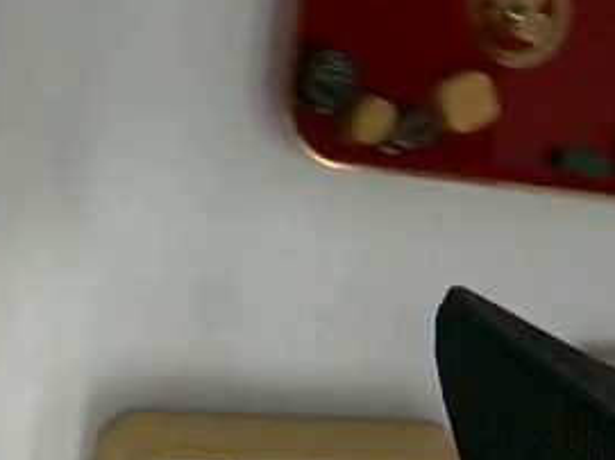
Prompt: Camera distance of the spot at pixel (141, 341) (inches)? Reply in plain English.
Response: In this image, the depth of the spot at pixel (141, 341) is roughly 15.1 inches.

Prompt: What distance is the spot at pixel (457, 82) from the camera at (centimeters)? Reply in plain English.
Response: Along the camera's viewing axis, the spot at pixel (457, 82) is 41.5 centimeters out.

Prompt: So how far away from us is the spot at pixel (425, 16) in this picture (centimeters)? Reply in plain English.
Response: The camera is separated from the spot at pixel (425, 16) by 41.6 centimeters.

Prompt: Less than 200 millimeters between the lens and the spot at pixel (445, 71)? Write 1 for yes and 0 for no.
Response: 0

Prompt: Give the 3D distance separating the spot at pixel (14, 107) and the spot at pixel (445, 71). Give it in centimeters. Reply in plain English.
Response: As the crow flies, the spot at pixel (14, 107) to the spot at pixel (445, 71) is 19.8 centimeters.

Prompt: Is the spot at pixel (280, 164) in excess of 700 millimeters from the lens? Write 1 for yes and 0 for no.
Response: 0

